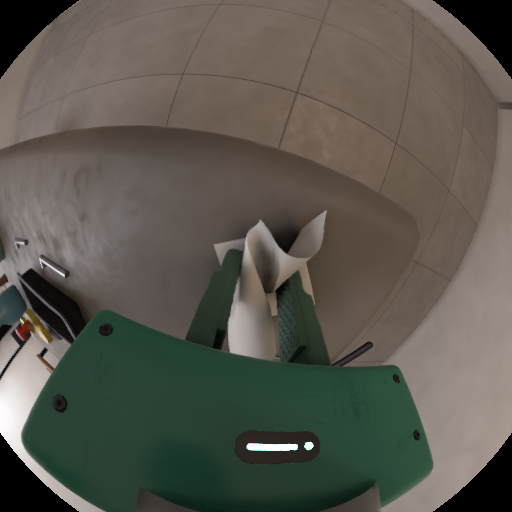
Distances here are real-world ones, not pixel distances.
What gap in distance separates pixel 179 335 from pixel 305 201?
17.9cm

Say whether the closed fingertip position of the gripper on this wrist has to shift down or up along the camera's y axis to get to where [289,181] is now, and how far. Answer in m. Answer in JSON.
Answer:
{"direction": "up", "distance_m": 0.050}

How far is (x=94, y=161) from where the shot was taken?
0.322ft

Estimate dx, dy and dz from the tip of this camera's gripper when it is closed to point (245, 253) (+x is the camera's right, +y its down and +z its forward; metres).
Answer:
(-0.009, -0.005, -0.044)

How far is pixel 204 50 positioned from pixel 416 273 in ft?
6.00

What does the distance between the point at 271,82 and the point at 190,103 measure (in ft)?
1.24

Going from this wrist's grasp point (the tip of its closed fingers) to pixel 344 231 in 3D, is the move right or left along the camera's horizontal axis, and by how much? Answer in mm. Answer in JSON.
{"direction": "right", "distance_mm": 57}

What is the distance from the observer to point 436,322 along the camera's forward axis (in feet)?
3.38

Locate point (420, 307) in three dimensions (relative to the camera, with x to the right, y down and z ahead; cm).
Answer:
(140.1, 43.9, 112.0)

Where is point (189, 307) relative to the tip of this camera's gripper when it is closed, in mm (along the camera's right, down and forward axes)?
(-63, 42, 11)

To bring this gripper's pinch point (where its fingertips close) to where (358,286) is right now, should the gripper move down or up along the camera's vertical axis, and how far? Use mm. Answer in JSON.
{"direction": "down", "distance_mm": 22}

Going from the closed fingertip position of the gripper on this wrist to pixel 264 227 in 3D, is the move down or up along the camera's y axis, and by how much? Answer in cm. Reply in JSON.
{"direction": "up", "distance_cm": 1.9}

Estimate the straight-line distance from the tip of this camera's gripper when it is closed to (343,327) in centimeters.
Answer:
10.8

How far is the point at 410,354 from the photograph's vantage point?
3.892ft

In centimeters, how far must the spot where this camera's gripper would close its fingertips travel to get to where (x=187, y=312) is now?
8.4

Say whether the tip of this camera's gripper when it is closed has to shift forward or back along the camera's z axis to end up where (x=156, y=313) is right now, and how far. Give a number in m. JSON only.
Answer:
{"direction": "forward", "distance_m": 0.019}

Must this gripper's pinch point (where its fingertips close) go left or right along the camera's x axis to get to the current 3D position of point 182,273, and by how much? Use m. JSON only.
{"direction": "left", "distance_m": 0.062}

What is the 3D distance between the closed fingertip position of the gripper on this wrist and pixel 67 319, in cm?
26.8

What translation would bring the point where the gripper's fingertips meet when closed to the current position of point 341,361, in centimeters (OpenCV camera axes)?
(9.9, 12.3, 3.8)

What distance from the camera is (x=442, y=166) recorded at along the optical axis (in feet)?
2.08
